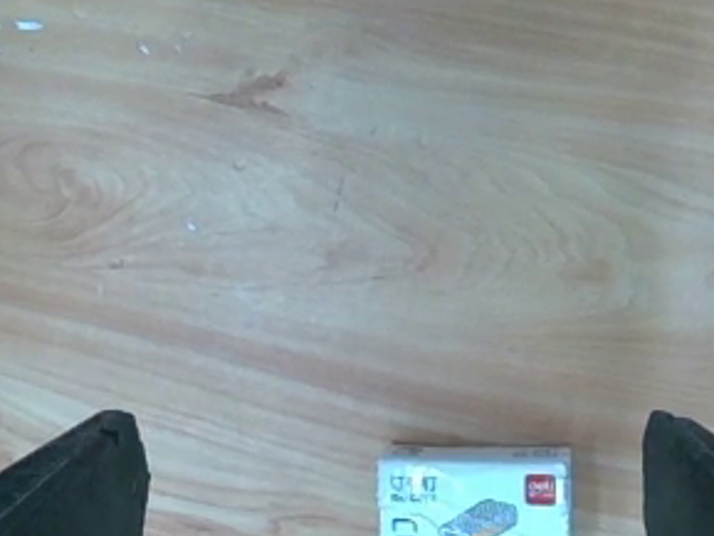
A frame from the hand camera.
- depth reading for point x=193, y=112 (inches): 12.5
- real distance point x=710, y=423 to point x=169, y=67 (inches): 7.4
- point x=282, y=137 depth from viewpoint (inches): 12.3
